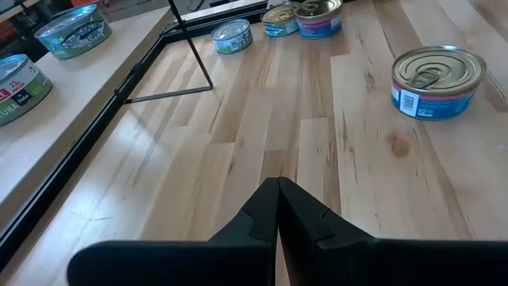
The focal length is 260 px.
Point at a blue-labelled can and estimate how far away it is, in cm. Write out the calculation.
Pixel: (323, 17)
Opposite edges: (297, 19), (340, 19)
Span in the image = 340 - 297 = 43 px
Physical span ≈ 7.7 cm
Depth = focal length · physical span / span in the image = 260 · 7.7 / 43 = 46.6 cm
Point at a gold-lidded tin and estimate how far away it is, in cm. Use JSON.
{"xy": [279, 18], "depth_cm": 50.4}
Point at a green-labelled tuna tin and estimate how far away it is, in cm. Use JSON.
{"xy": [25, 84], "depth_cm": 24.9}
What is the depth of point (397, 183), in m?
0.25
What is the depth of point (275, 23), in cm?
50.5
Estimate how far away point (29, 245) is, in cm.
33.3
